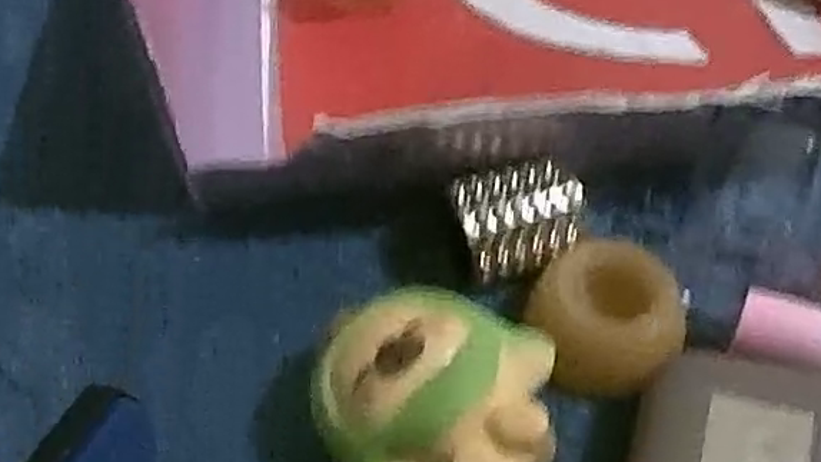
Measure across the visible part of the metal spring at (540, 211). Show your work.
Real size ≈ 3.0 cm
Edge pixels: (464, 237), (585, 197)
Size in the image = √((585 − 464)² + (237 − 197)²) = 127 px
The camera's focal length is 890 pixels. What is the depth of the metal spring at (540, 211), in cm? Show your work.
Distance = focal length × real size / size in the image = 890 × 3.0 / 127 = 21.0 cm
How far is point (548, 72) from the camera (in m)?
0.273
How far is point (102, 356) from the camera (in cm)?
18.1
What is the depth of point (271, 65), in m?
0.262
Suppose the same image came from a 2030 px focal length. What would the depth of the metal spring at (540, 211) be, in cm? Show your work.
Distance = focal length × real size / size in the image = 2030 × 3.0 / 127 = 48.0 cm
